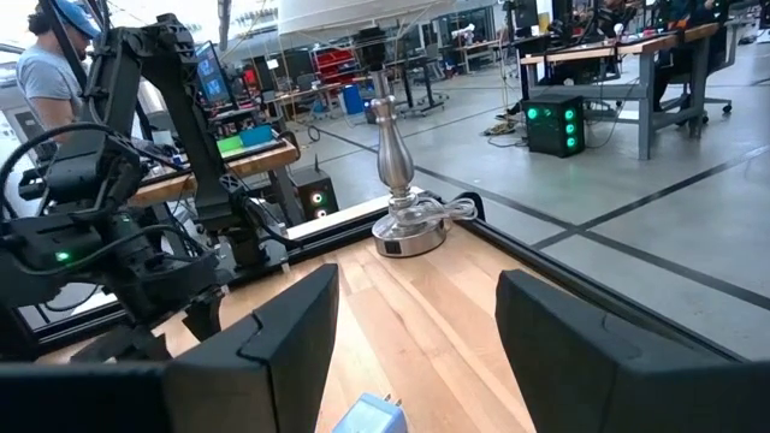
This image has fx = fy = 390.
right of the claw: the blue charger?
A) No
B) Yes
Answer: A)
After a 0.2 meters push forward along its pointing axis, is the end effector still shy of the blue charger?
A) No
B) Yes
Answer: A)
